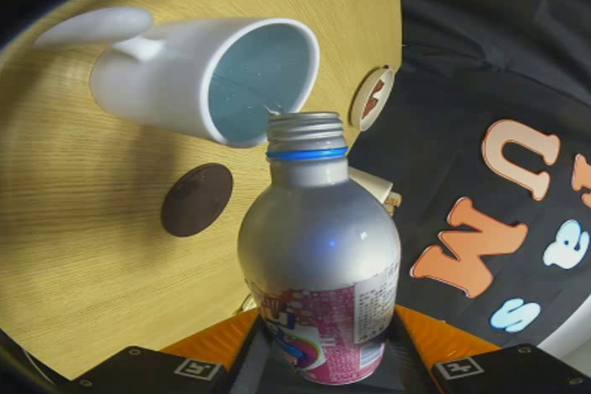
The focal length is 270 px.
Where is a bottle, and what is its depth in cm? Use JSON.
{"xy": [317, 241], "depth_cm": 8.9}
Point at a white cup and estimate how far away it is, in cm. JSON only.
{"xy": [193, 77], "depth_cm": 8.3}
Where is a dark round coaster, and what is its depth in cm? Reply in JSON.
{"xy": [197, 197], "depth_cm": 29.1}
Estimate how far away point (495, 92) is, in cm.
78.7
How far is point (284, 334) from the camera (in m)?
0.107
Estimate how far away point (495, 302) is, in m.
0.742
